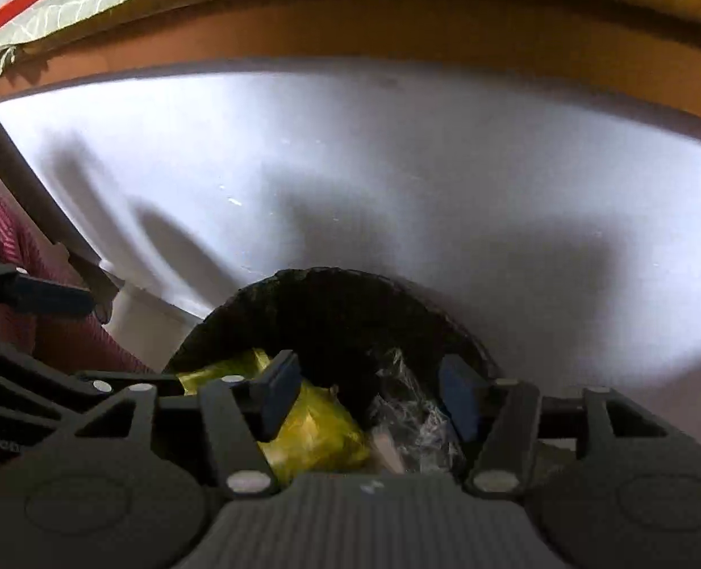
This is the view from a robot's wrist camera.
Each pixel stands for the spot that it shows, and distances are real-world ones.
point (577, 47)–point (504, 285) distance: 8.2 inches
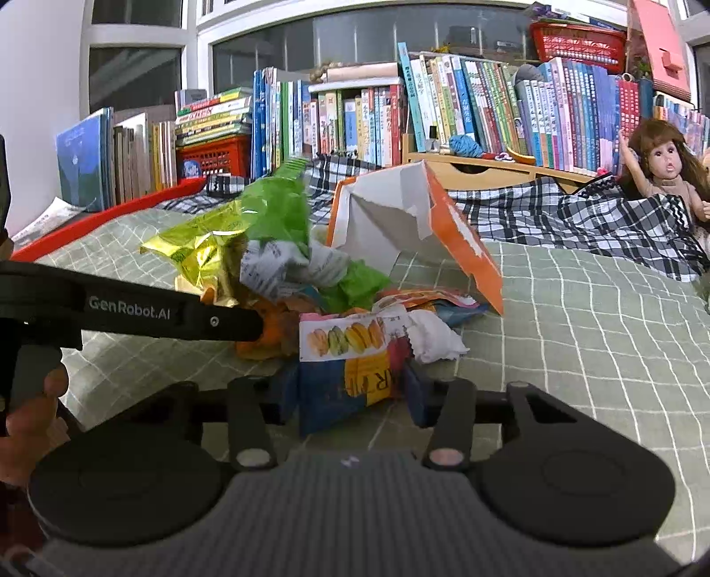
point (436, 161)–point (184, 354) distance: 21.9 inches
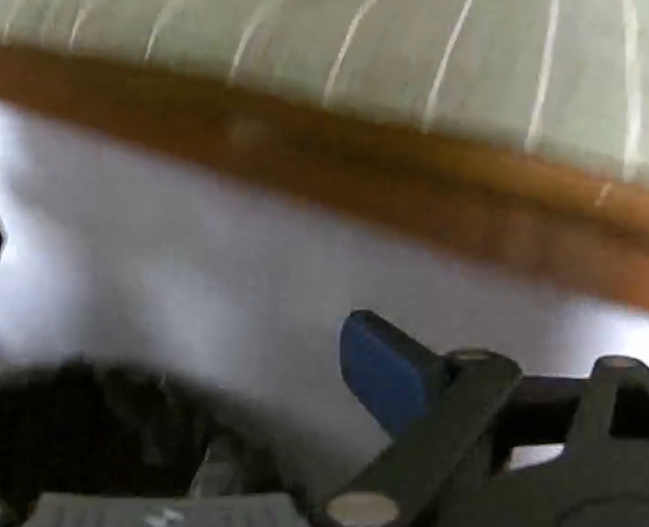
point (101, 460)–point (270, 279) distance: 8.0 inches
